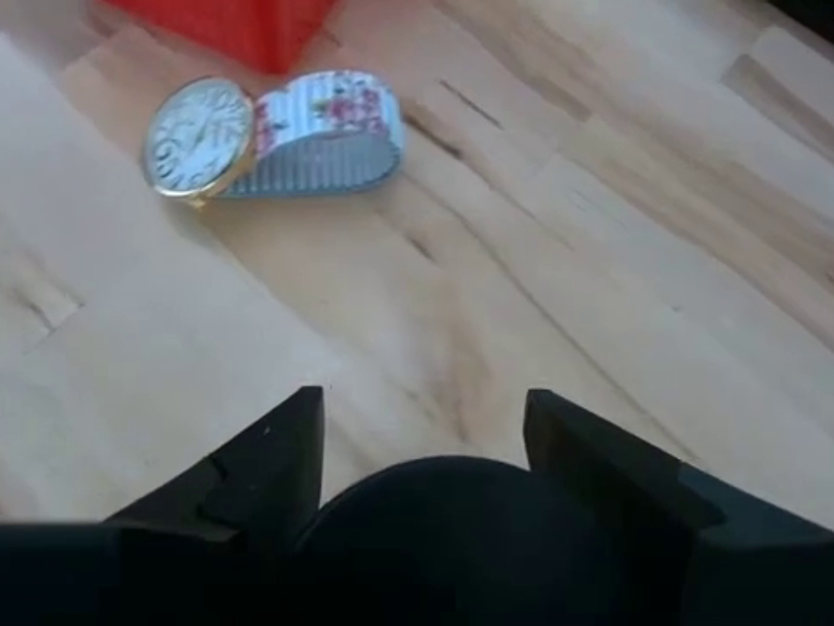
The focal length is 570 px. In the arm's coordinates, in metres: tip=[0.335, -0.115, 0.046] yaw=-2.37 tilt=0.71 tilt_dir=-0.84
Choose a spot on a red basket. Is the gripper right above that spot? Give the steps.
Red basket: at (261, 32)
Going straight down, the gripper lands at: (400, 448)
Offset right in the image ~ -0.045 m
Offset up in the image ~ 0.127 m
Image right, in the arm's axes = (cos(yaw), sin(yaw)) = (cos(-2.37), sin(-2.37)) = (-0.717, -0.697)
Image up, in the arm's axes = (-sin(yaw), cos(yaw)) = (0.697, -0.717)
Move = offset right * image right + offset up * image up = -0.045 * (-0.717, -0.697) + 0.127 * (0.697, -0.717) = (0.121, -0.060) m
New position = tip + move = (0.335, -0.115) + (0.121, -0.060) = (0.456, -0.175) m
Length of the move = sqrt(0.121**2 + (-0.060)**2) = 0.135 m
Lined up (within 0.02 m)? 0.135 >= 0.02, so no
